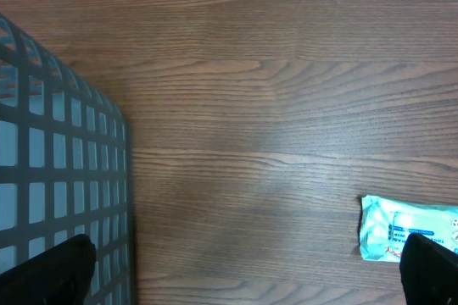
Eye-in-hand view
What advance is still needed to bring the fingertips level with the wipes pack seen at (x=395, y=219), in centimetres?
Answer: The gripper's remaining advance to be level with the wipes pack seen at (x=395, y=219) is 17.6 cm.
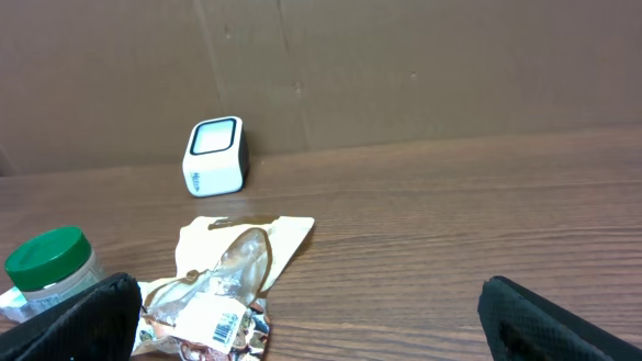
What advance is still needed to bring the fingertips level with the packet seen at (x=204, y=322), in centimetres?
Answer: The gripper's remaining advance to be level with the packet seen at (x=204, y=322) is 13.5 cm.
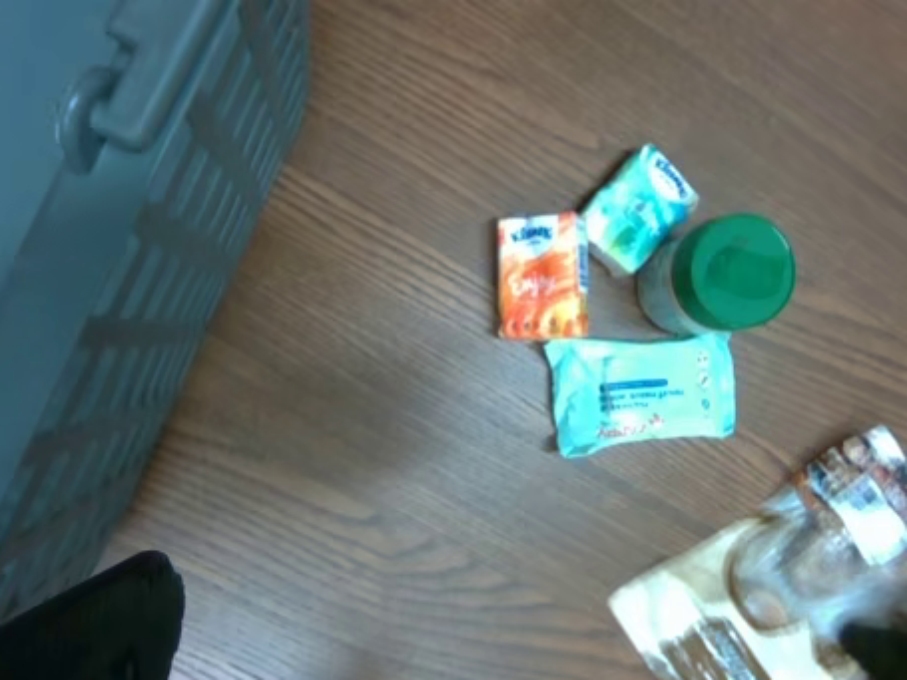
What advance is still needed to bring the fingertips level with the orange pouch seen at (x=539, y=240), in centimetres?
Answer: The gripper's remaining advance to be level with the orange pouch seen at (x=539, y=240) is 32.4 cm.
